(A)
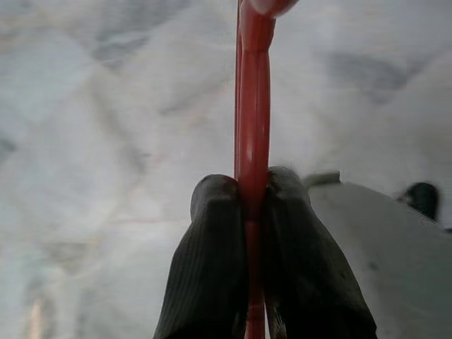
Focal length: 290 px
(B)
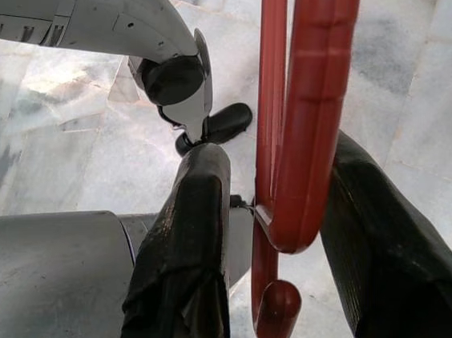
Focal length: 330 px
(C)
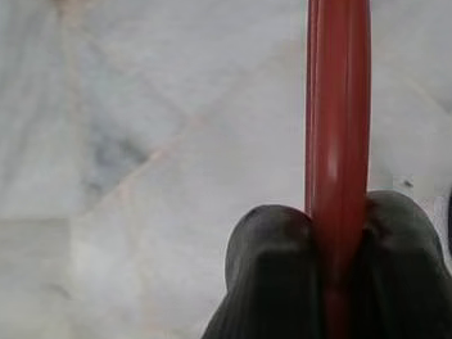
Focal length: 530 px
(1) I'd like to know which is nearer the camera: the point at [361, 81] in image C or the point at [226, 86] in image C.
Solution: point at [361, 81] in image C
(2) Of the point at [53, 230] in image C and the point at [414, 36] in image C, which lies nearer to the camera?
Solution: point at [414, 36] in image C
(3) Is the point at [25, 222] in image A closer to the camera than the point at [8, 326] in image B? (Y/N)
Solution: N
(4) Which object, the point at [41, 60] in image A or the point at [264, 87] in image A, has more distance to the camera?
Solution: point at [41, 60] in image A
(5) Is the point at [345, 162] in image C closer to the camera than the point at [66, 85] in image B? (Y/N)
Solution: Y
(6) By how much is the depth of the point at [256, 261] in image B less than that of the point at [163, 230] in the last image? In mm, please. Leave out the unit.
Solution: 574
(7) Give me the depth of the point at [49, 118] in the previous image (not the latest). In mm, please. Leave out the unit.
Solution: 898
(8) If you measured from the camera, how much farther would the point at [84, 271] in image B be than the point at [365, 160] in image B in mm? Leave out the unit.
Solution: 73
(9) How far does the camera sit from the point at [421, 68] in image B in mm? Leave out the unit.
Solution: 636
